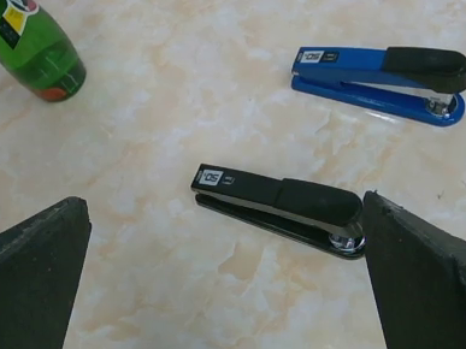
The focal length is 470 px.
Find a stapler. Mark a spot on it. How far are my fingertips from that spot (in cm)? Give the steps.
Where the fingertips would meet: pixel (222, 208), depth ≈ 14.9 cm
Stapler: pixel (337, 74), depth ≈ 41.0 cm
Ahead = object depth − fingertip depth = 41.0 − 14.9 = 26.1 cm
Right of the fingertips ≈ 10.2 cm
Down from the fingertips ≈ -8.3 cm
Total distance = √(ahead² + right² + down²) = √(26.1² + 10.2² + (-8.3)²) = 29.2 cm
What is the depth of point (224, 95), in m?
0.47
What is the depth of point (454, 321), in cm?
8.6
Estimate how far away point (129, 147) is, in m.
0.47
